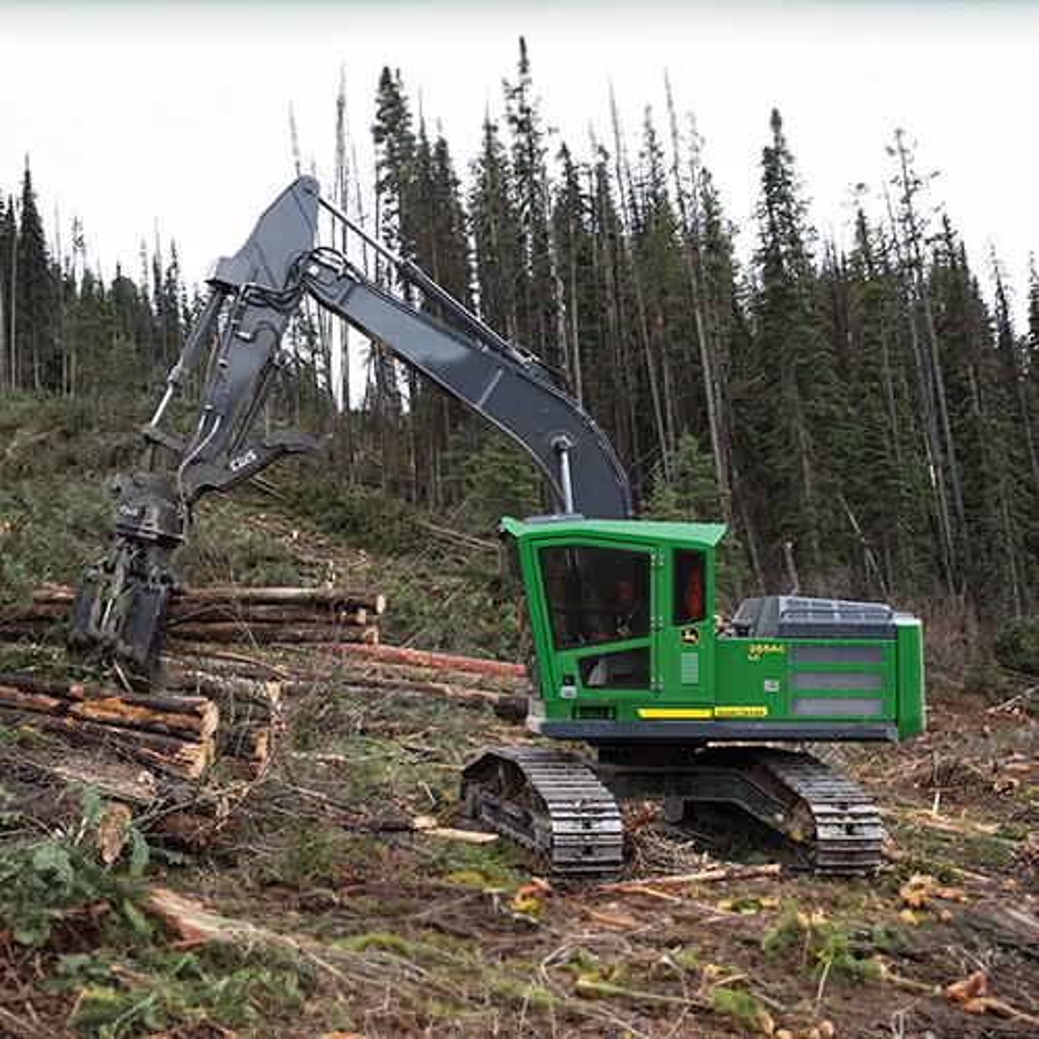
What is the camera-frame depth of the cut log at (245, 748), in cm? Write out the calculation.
Edges: (219, 746), (271, 746)
True span parallel to the image plane: about 33.9 cm
Span in the image = 271 - 219 = 52 px
Focal length: about 1100 px
Distance from the camera = focal length * true span / span in the image = 1100 * 33.9 / 52 = 717.1 cm
